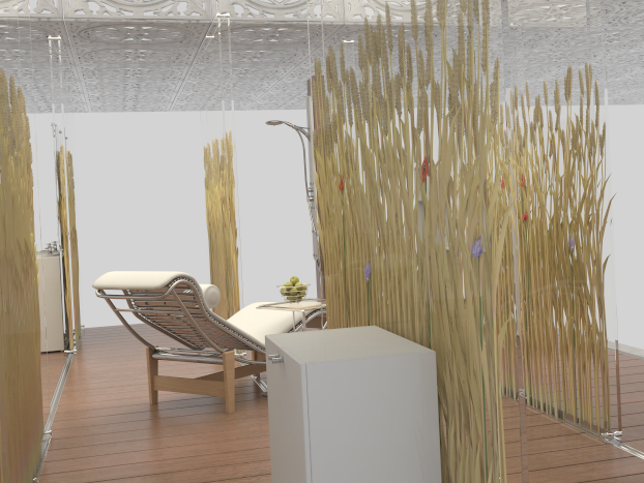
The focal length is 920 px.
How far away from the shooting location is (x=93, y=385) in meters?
6.29

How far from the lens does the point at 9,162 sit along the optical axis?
356cm

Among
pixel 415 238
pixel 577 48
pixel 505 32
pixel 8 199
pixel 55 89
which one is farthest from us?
pixel 55 89

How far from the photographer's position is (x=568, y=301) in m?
4.30

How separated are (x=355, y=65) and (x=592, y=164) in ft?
4.80

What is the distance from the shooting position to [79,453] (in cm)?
450

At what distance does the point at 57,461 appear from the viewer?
4376 mm

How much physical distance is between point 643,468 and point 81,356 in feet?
16.8

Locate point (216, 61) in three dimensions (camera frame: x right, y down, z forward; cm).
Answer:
(-80, -139, 711)

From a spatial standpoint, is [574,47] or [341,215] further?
[574,47]

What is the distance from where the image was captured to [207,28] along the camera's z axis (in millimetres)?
8450

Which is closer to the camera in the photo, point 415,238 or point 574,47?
point 415,238

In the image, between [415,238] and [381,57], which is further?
[381,57]

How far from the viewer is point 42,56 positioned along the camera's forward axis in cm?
967

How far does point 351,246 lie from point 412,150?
80 centimetres

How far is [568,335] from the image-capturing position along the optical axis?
4.32 m

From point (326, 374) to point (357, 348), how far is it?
215mm

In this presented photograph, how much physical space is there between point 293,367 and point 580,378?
2.25m

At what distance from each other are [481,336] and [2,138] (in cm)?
205

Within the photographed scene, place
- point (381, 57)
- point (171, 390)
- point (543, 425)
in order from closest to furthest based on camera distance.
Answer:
point (381, 57), point (543, 425), point (171, 390)

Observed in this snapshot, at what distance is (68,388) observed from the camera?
245 inches

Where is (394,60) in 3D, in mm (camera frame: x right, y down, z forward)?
(210, -522, 2622)

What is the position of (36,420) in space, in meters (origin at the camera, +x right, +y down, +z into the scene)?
(-1.23, 0.77, 4.12)
